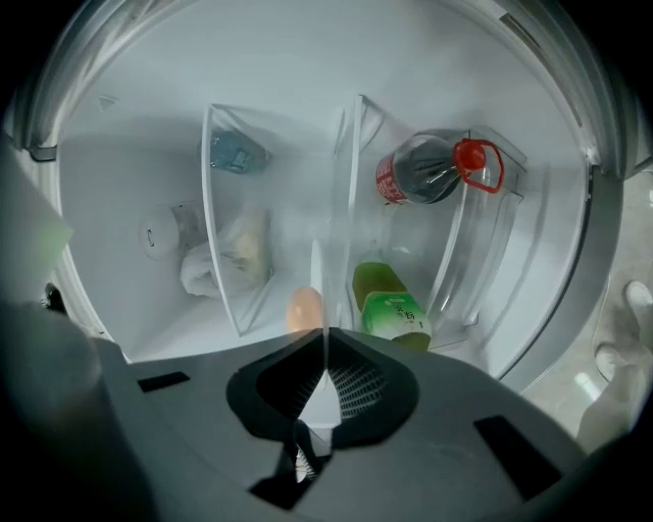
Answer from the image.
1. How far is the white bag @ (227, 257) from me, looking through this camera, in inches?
Estimated at 14.3 in.
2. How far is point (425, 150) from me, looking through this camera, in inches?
Estimated at 6.3 in.
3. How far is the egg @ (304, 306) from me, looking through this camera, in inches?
Estimated at 5.7 in.
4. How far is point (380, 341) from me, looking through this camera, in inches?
Estimated at 3.5 in.
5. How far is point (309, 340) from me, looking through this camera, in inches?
Estimated at 3.6 in.
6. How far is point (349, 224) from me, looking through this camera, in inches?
Estimated at 7.5 in.
